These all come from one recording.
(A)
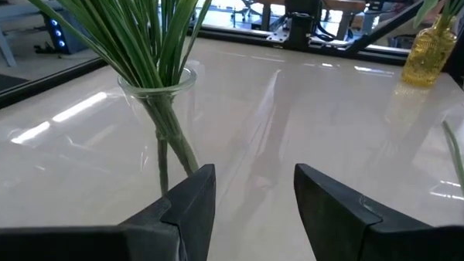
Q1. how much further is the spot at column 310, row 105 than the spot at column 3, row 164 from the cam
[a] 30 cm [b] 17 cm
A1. b

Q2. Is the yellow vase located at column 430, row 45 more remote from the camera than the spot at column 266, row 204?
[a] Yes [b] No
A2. a

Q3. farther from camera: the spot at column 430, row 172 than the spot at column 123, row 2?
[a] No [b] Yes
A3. b

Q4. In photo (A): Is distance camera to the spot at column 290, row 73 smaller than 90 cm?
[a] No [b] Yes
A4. b

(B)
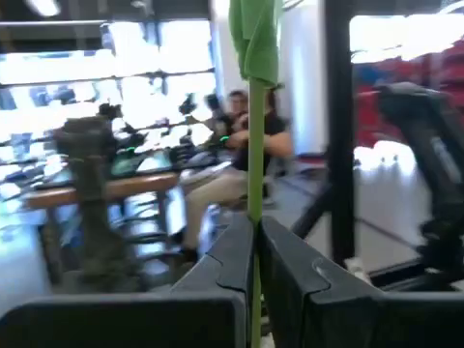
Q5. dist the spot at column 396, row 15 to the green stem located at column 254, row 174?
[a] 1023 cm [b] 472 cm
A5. b

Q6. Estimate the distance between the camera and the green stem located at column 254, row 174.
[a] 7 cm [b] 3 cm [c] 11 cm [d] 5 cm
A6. c

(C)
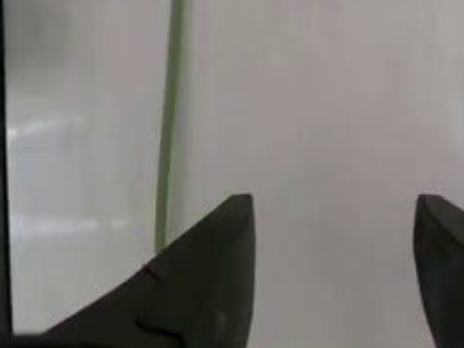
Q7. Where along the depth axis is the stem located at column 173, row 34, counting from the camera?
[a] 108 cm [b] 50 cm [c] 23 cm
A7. c

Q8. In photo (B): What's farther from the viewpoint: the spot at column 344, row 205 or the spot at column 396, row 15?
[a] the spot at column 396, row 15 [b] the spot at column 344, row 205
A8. a

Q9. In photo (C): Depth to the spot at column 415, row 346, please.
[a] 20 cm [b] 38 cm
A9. a

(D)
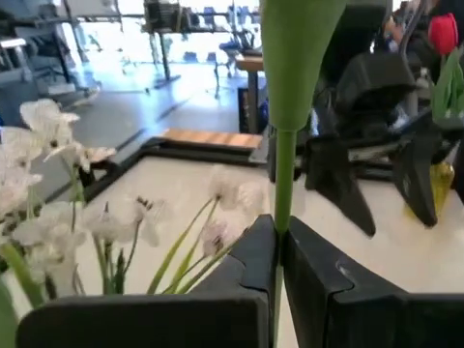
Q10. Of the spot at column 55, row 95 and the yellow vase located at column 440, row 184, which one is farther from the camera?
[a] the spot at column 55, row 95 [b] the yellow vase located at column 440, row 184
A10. a

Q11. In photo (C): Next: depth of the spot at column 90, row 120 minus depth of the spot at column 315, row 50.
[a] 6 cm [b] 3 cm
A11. b

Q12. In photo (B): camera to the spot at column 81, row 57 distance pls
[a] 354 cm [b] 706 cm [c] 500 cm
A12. a

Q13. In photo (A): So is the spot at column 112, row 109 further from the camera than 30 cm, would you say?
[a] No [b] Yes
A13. b

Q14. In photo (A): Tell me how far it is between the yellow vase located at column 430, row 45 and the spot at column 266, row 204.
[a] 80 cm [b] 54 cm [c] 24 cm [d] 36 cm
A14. b

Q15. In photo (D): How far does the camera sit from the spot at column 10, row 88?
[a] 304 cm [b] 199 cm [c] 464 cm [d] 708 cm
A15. a

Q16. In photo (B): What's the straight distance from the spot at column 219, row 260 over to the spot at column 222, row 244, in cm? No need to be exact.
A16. 1 cm

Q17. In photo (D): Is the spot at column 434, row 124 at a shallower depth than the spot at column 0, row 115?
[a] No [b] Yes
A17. b

